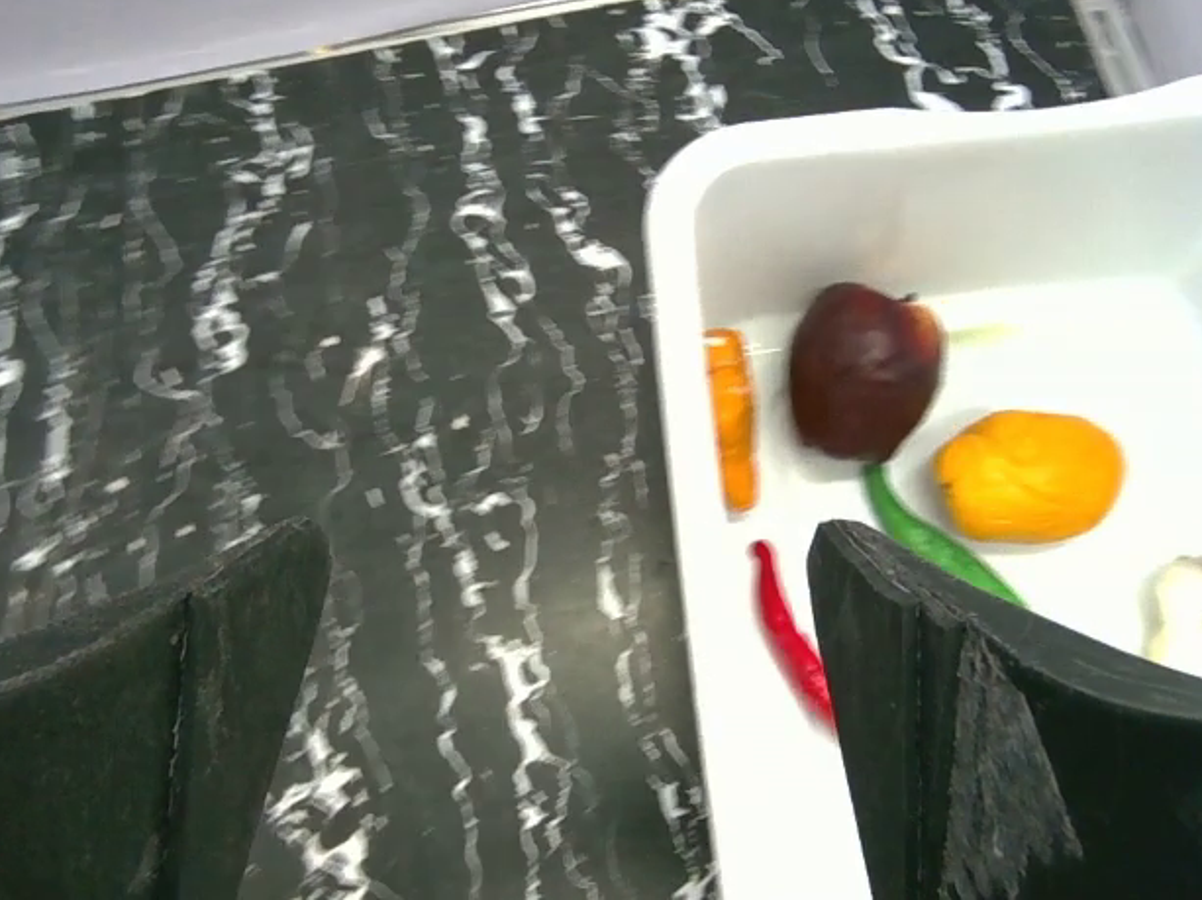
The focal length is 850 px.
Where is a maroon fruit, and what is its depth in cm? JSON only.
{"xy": [869, 342], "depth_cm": 38.1}
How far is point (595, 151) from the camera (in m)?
0.50
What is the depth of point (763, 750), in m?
0.39
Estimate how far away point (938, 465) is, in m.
0.40
